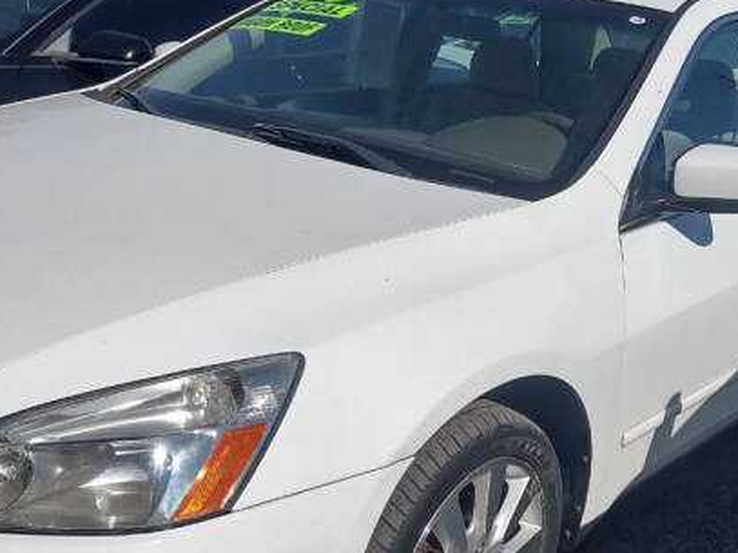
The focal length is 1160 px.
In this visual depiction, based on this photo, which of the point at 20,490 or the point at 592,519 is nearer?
the point at 20,490

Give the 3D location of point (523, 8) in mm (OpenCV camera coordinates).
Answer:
(438, -760, 3284)

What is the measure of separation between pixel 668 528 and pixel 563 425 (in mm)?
1142

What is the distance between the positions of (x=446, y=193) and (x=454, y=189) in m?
0.04

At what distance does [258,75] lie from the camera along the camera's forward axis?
336cm

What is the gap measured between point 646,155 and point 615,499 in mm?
848

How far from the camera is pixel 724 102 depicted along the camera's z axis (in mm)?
3265

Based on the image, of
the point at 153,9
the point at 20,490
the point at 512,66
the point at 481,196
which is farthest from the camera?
the point at 153,9

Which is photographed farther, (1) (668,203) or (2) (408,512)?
(1) (668,203)

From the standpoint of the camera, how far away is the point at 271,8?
3751mm

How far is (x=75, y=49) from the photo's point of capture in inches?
180

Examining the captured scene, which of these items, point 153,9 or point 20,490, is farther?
point 153,9

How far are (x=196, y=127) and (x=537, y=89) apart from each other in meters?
0.89

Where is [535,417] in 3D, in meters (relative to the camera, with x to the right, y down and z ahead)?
(0.37, 0.31, 2.52)

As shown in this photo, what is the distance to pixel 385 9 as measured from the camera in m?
3.49

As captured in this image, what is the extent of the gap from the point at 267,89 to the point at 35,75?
5.53ft

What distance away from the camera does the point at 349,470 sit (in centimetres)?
192

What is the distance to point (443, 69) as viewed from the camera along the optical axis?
3215 mm

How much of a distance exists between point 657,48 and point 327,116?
2.88 ft

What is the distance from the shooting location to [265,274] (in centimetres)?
209

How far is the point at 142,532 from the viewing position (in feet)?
5.84

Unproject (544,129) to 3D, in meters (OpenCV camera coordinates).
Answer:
(0.44, -0.36, 2.86)

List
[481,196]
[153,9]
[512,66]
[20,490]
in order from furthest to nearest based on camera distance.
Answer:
1. [153,9]
2. [512,66]
3. [481,196]
4. [20,490]
